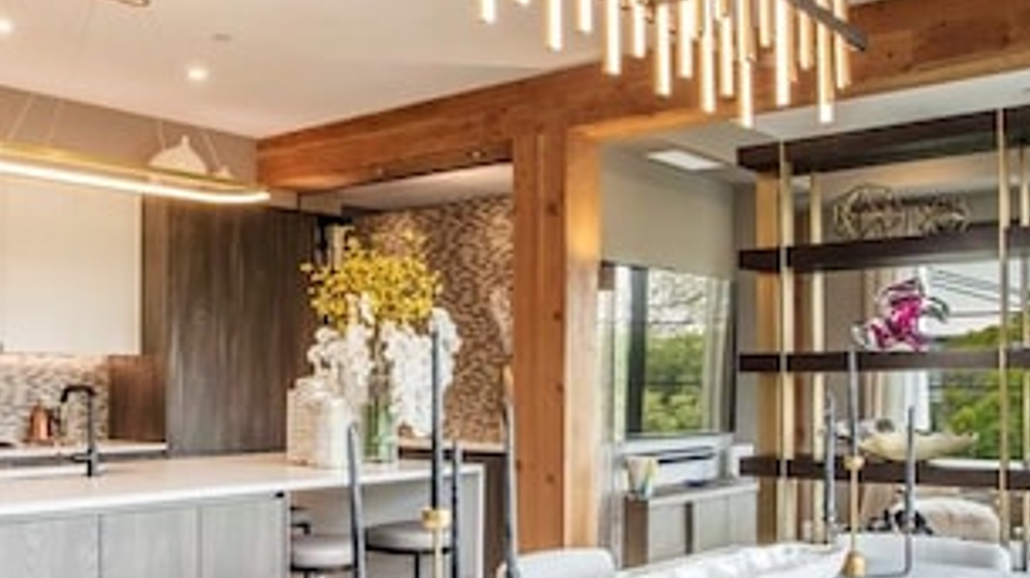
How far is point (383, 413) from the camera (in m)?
4.215
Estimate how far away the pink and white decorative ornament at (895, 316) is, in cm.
438.7
